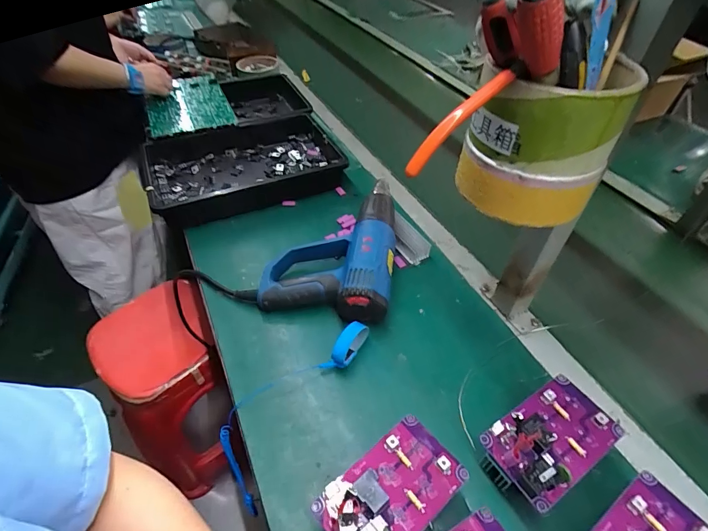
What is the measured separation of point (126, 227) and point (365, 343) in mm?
667

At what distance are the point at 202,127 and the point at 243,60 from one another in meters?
0.312

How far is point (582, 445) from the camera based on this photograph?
0.413 meters

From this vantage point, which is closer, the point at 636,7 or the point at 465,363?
the point at 636,7

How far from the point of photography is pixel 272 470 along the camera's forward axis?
433 mm

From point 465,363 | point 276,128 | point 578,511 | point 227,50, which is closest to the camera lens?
point 578,511

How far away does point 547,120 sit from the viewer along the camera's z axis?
0.980 feet

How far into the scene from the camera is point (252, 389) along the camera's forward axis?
498mm

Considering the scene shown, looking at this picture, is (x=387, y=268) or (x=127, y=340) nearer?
(x=387, y=268)

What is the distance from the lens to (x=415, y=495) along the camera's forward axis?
1.234 feet

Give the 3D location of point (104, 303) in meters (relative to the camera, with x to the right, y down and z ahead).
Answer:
(-0.643, 0.097, 1.009)

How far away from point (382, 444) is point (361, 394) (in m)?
0.108

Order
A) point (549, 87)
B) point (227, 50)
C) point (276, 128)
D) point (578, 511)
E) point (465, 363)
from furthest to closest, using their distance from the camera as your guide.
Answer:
point (227, 50)
point (276, 128)
point (465, 363)
point (578, 511)
point (549, 87)

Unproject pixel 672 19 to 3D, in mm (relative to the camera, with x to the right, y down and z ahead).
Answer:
(252, -194, 309)

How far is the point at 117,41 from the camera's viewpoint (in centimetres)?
84.9

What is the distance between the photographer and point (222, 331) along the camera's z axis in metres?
0.567

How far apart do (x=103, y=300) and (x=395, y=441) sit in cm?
91.4

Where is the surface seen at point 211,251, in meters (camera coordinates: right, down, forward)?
(-0.247, -0.024, 0.680)

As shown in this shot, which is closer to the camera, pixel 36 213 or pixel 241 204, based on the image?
pixel 241 204

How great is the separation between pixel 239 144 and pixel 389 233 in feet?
1.437

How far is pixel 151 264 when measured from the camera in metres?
1.037

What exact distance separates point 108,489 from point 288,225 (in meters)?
0.499

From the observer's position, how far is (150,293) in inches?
36.39
